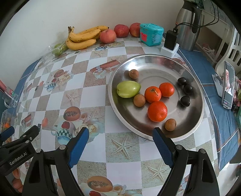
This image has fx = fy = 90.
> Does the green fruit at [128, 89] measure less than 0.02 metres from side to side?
no
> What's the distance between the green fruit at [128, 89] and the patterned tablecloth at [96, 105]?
about 0.084 metres
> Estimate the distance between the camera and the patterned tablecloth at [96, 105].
about 0.212 metres
